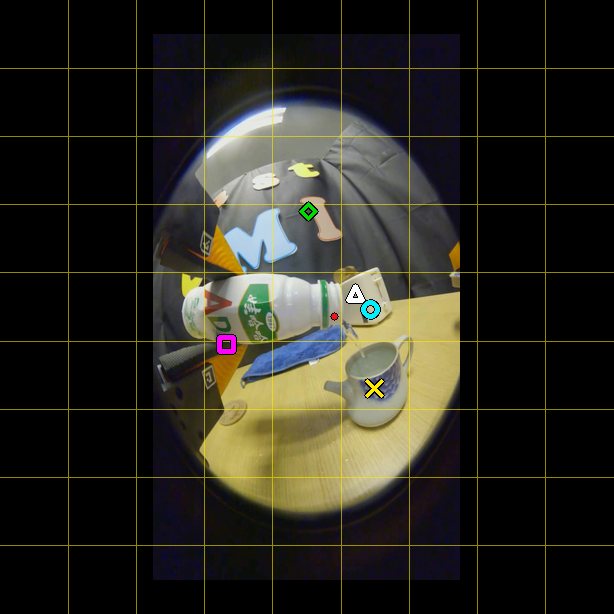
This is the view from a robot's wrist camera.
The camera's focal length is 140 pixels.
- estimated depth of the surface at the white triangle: 35.3 cm.
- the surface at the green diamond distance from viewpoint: 54.5 cm.
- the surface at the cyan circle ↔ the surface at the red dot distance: 29.5 cm.
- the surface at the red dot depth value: 9.4 cm.
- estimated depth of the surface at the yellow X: 7.2 cm.
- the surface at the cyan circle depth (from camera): 32.8 cm.
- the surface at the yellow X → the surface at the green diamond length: 70.4 cm.
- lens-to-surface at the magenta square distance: 9.3 cm.
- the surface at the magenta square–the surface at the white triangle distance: 35.8 cm.
